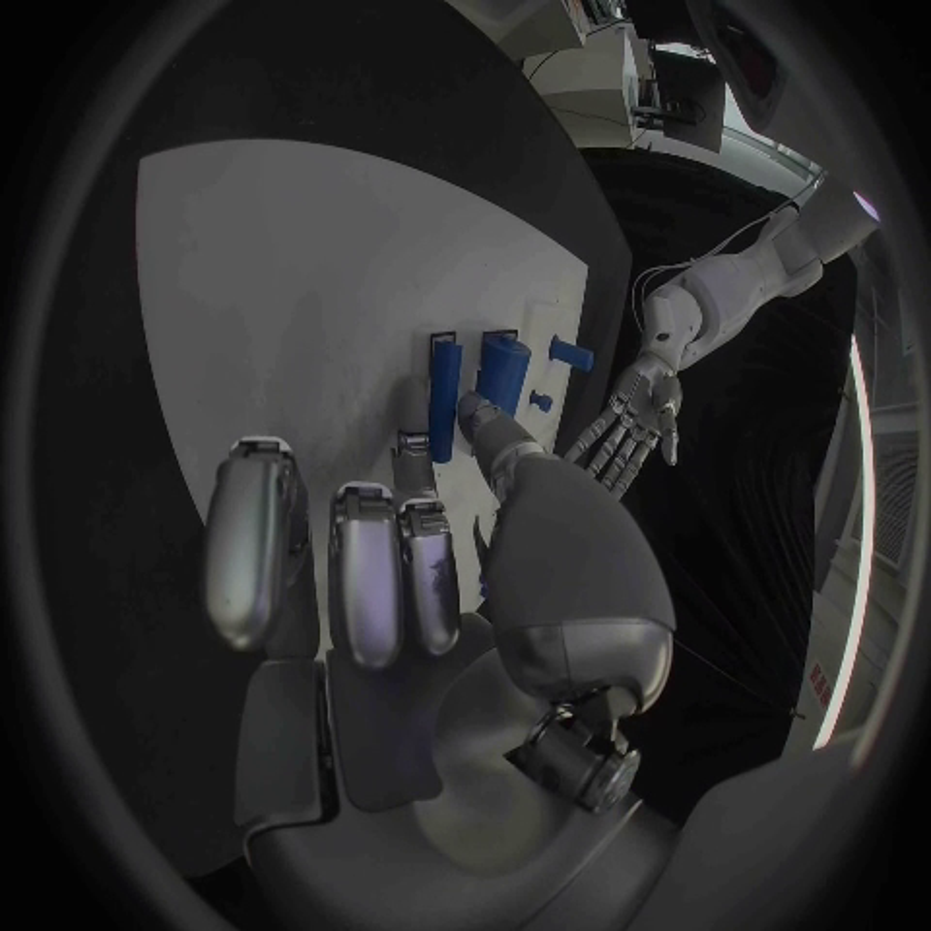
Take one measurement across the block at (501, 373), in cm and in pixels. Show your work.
True size ≈ 2.6 cm
Opposite edges: (482, 369), (524, 379)
Size in the image = √((524 - 482)² + (379 - 369)²) = 43 px
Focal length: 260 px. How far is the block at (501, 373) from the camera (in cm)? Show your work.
Depth = focal length × true size / size in the image = 260 × 2.6 / 43 = 15.7 cm
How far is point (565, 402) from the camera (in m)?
0.367
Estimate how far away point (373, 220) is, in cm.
9.7
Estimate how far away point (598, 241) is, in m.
0.303
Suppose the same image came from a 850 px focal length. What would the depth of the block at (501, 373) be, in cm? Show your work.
Depth = focal length × true size / size in the image = 850 × 2.6 / 43 = 51.4 cm
